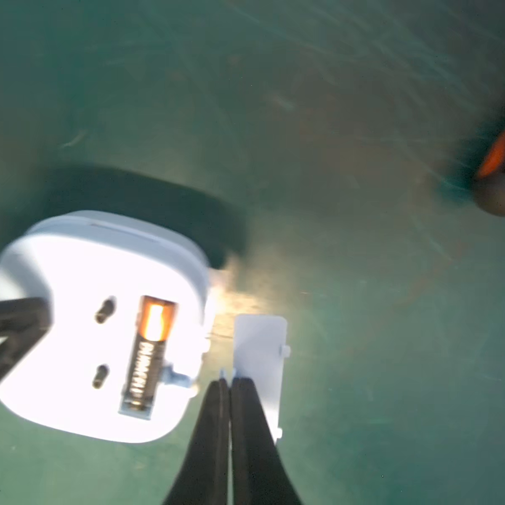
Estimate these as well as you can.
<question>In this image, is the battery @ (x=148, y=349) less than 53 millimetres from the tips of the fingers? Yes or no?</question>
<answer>yes</answer>
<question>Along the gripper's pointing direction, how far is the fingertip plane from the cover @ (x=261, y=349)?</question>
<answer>Looks like 0.3 inches.</answer>
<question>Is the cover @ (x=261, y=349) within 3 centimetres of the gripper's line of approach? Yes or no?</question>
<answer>yes</answer>
